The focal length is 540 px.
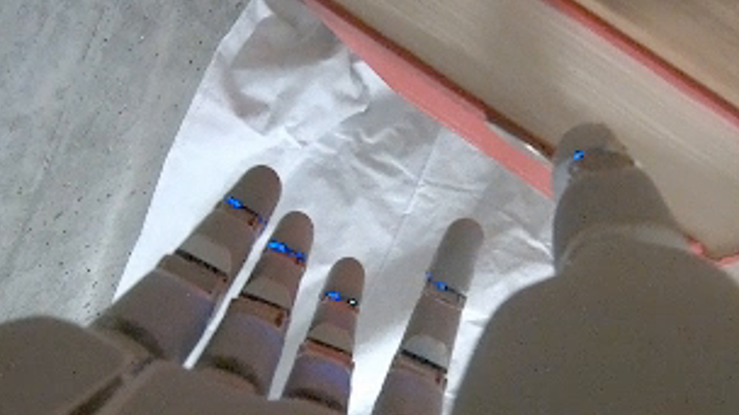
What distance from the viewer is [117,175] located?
68.0 centimetres

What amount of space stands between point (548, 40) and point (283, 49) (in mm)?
522

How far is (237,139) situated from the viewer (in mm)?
637

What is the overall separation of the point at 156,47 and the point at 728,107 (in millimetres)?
592

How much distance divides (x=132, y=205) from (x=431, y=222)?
16.06 inches

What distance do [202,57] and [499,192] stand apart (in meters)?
0.411

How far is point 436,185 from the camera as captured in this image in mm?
689

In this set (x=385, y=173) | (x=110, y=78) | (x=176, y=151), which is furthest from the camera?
(x=385, y=173)

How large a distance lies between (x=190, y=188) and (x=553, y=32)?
0.576 metres

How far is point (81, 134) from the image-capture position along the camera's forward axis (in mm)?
576

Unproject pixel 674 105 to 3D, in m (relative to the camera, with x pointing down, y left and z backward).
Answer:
(-0.027, -0.089, -0.156)

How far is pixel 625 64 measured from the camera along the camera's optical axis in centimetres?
15.8

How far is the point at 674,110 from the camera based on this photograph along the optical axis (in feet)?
0.512

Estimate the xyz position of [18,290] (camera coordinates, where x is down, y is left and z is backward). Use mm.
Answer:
(88, 388, -610)

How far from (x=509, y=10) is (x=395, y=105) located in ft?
1.779

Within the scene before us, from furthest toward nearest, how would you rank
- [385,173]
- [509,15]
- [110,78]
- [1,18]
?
1. [385,173]
2. [110,78]
3. [1,18]
4. [509,15]

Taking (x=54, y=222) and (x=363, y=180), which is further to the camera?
(x=363, y=180)

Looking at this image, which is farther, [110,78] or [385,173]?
[385,173]

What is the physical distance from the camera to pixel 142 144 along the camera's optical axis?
70.0 centimetres

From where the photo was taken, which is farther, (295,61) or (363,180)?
(363,180)

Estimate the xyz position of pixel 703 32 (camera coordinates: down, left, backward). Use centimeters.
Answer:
(-3.7, -7.8, -12.6)

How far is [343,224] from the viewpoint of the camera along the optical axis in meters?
0.710

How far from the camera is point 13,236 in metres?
0.558
